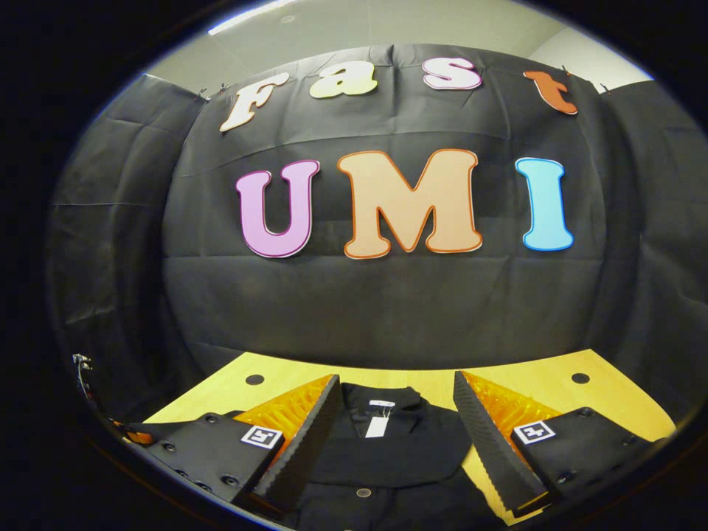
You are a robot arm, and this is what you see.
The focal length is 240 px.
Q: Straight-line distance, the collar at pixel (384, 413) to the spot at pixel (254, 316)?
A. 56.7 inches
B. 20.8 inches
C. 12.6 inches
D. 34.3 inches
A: B.
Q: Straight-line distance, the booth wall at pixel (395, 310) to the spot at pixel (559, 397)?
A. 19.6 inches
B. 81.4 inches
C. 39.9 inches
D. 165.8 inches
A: A.
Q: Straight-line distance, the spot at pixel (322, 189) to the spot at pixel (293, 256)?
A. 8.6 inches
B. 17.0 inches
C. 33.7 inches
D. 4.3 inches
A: A.
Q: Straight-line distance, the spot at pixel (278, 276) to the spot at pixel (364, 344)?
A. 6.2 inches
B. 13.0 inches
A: B.
